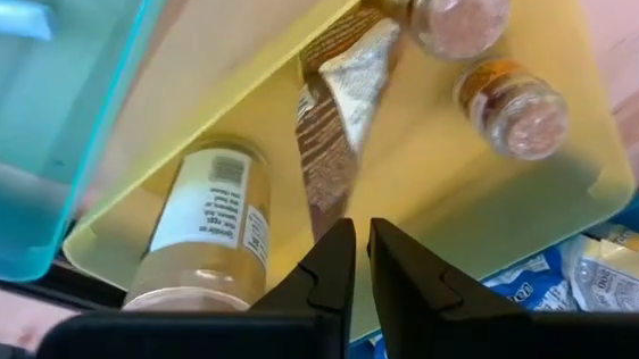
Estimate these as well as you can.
(1) Which half of the frame is the worse place to drop a tool that must not touch the labelled jar at <200, 227>, left or right?
Solution: left
(2) If you scanned the image starting at its left edge, which would you reach last, the labelled jar at <200, 227> or the brown-and-white food packet at <338, 119>?
Solution: the brown-and-white food packet
(3) If someone looks at this photo as it is, which side, left or right, should they search for the yellow bin at <554, 216>?
Solution: right
